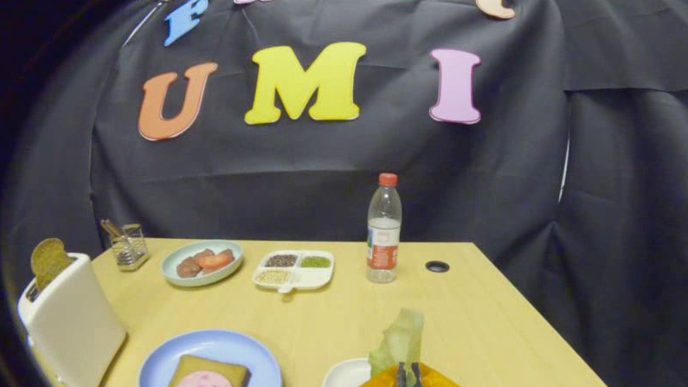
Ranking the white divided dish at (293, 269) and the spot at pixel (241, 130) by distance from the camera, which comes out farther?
the spot at pixel (241, 130)

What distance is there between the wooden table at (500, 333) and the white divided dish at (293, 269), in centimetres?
43.0cm

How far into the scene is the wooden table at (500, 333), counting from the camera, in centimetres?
33.9cm

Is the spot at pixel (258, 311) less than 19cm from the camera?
nope

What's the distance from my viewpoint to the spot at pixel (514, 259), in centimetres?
85.3cm

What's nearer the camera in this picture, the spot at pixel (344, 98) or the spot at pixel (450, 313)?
the spot at pixel (450, 313)

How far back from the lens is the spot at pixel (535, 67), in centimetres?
70.8cm

